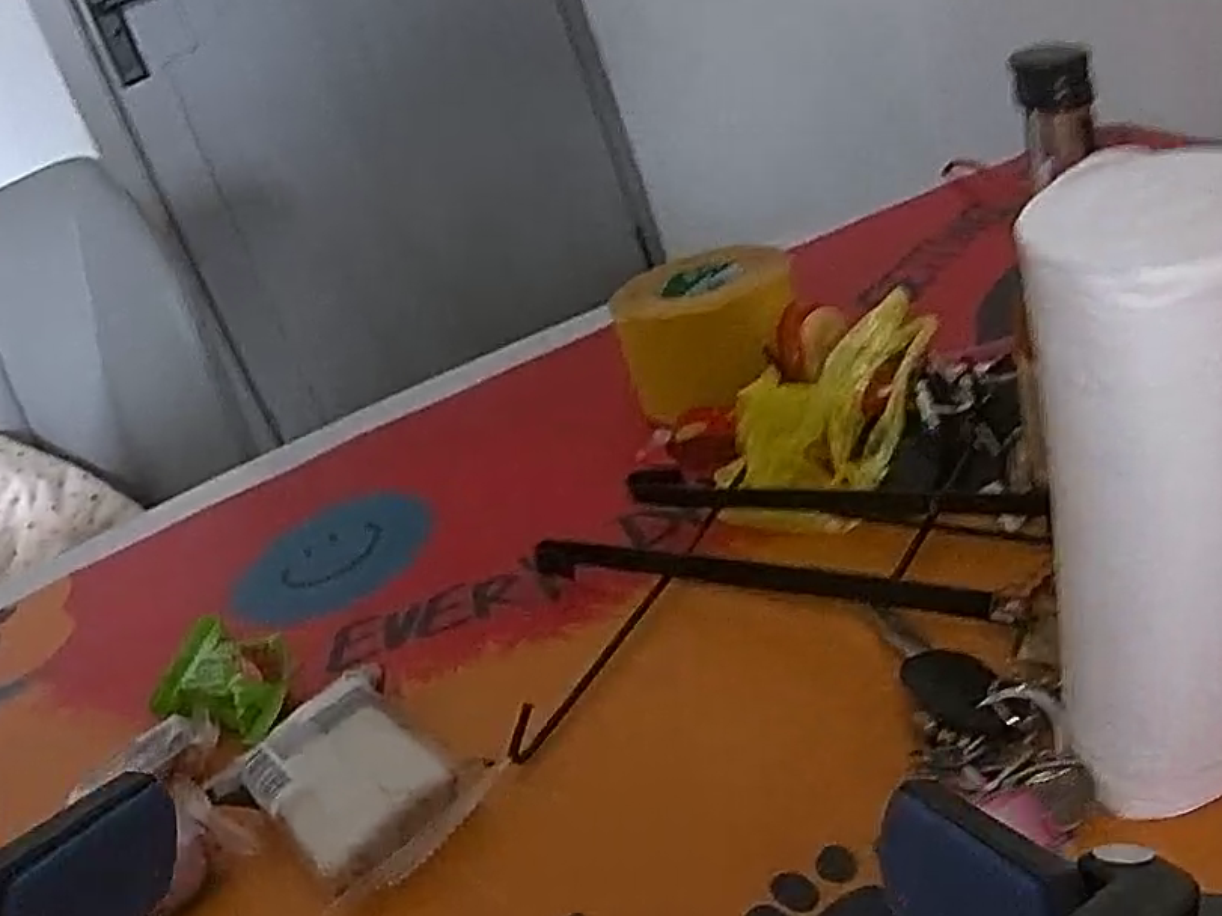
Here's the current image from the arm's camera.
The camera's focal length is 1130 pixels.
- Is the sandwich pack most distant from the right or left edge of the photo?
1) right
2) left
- 1)
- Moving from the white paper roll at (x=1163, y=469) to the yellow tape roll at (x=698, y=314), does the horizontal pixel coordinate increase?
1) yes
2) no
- 2)
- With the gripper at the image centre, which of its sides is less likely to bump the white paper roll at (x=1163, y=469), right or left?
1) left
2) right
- 1)
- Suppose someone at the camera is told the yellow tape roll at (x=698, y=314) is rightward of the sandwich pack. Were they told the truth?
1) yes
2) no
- 1)
